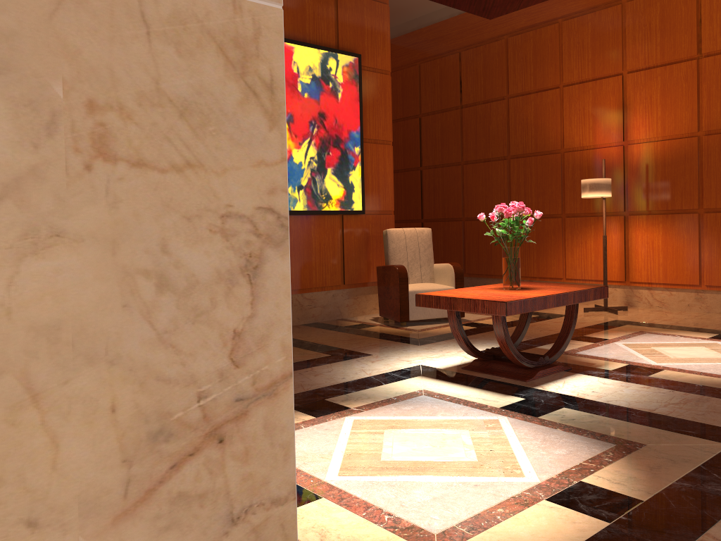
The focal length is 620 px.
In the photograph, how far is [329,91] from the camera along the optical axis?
6.52m

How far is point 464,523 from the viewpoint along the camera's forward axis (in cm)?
204

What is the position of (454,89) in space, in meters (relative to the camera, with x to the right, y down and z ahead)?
(1.35, -2.25, 8.98)

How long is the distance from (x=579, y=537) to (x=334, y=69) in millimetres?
5464

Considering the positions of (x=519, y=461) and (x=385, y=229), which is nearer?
(x=519, y=461)

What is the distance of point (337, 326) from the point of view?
6237 mm

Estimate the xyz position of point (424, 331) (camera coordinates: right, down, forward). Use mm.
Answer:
(600, 800, 5813)

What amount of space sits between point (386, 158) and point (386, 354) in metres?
2.98

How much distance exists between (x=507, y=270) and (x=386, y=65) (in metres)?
3.75

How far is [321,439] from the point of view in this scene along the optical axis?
2.89 m

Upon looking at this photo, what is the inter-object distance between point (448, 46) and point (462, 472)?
25.2 ft

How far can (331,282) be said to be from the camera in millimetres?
6626

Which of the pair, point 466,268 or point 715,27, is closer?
point 715,27

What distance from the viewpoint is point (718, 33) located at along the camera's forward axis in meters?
6.33

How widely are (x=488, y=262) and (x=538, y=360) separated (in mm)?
4693

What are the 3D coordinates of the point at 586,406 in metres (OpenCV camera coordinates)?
(1.20, 0.85, 3.32)

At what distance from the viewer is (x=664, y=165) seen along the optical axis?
678 cm

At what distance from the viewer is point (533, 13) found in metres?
7.99

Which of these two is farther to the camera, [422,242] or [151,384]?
[422,242]

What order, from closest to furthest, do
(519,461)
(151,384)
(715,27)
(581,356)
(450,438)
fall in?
(151,384) < (519,461) < (450,438) < (581,356) < (715,27)

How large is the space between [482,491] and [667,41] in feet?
20.0

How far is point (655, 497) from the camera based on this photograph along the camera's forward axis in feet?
7.20

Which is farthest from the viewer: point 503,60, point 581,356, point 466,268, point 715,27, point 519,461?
point 466,268
